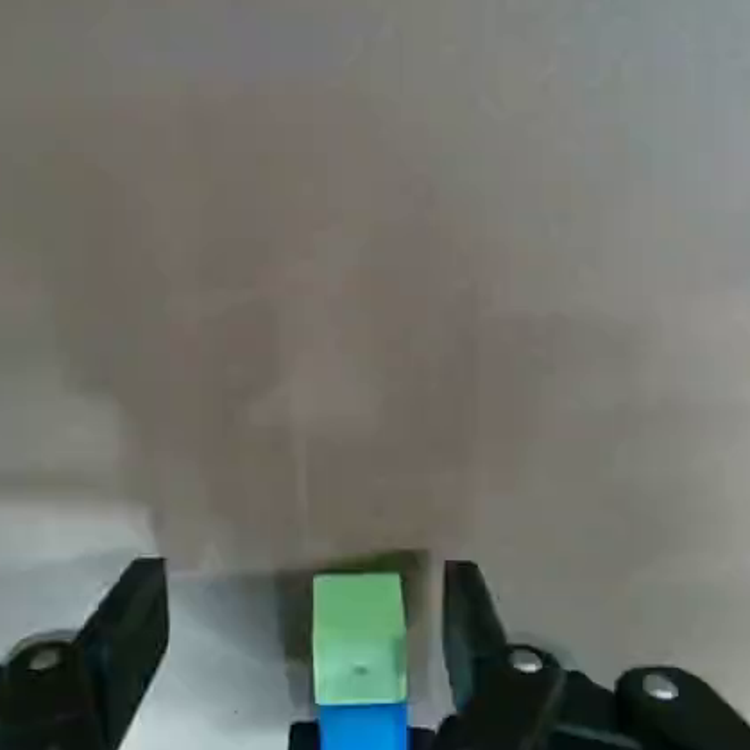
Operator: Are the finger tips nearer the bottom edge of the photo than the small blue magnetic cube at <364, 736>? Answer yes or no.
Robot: No.
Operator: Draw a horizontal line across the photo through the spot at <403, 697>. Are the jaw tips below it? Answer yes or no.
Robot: No.
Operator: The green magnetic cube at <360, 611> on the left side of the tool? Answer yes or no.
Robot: No.
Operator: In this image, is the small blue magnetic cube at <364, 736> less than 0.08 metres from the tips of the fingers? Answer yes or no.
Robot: Yes.
